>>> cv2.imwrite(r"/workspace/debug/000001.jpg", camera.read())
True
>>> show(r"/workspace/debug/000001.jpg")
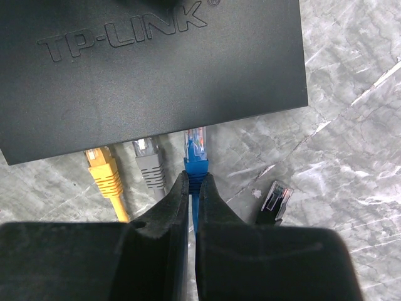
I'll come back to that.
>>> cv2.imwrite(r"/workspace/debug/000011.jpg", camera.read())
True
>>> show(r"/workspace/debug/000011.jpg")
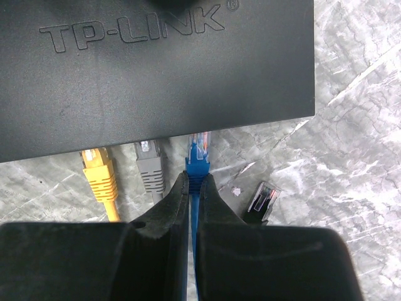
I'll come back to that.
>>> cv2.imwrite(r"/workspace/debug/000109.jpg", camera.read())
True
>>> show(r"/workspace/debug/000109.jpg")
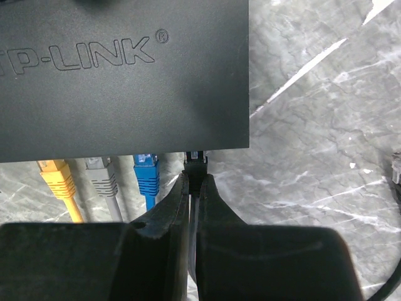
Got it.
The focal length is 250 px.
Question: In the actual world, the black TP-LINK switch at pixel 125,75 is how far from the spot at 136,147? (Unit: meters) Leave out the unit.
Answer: 0.035

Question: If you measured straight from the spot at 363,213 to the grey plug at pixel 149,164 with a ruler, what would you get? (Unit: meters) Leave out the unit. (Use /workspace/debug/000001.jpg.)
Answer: 0.141

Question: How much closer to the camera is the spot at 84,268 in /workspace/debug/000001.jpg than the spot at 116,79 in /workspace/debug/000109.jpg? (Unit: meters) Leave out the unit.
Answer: 0.079

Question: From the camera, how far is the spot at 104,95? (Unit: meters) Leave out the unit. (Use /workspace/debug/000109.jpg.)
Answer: 0.112

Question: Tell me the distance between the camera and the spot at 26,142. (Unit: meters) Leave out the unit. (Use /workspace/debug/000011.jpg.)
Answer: 0.114

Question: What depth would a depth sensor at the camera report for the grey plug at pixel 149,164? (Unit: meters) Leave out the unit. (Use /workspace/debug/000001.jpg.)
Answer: 0.137

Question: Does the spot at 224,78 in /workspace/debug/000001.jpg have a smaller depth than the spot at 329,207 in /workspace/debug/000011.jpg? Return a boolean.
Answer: True

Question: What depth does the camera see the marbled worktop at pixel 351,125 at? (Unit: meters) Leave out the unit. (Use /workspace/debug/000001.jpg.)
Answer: 0.144

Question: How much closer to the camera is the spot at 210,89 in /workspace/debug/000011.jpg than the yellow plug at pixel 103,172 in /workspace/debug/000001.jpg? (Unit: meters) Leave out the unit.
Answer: 0.025

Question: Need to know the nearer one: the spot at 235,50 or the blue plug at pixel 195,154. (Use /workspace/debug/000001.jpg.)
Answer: spot at 235,50

